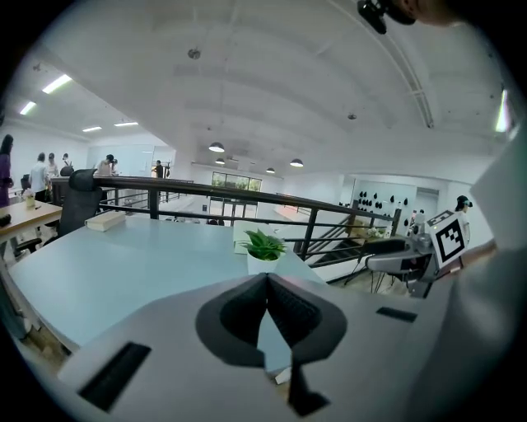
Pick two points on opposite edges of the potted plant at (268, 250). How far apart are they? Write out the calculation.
True size: about 12.2 cm
Edge pixels: (247, 253), (285, 248)
Size in the image = sqrt((285 - 247)^2 + (253 - 248)^2) = 38 px
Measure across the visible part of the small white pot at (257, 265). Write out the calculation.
True size: about 9.4 cm
Edge pixels: (247, 263), (277, 264)
Size in the image = sqrt((277 - 247)^2 + (264 - 263)^2) = 30 px
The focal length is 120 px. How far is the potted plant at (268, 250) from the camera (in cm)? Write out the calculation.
Depth = focal length * true size / size in the image = 120 * 12.2 / 38 = 38.5 cm
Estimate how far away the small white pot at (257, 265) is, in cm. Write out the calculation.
Depth = focal length * true size / size in the image = 120 * 9.4 / 30 = 37.6 cm
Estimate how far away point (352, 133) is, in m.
3.262
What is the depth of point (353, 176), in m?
4.591
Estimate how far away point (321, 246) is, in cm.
324.3
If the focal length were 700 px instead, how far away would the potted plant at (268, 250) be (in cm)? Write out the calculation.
Depth = focal length * true size / size in the image = 700 * 12.2 / 38 = 224.7 cm
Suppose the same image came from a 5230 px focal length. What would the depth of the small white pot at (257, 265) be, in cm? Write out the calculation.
Depth = focal length * true size / size in the image = 5230 * 9.4 / 30 = 1638.7 cm
